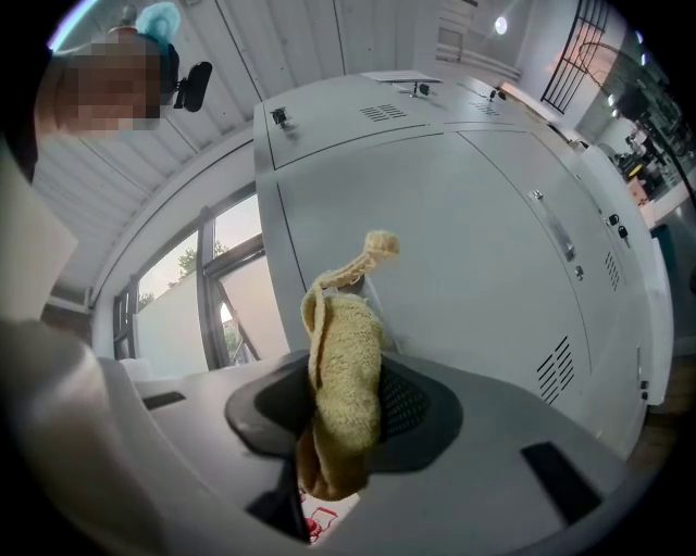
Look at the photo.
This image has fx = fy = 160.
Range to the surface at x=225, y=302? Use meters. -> 1.09 m
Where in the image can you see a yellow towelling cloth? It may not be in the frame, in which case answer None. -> x=344, y=376
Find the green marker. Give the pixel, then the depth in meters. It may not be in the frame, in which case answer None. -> None
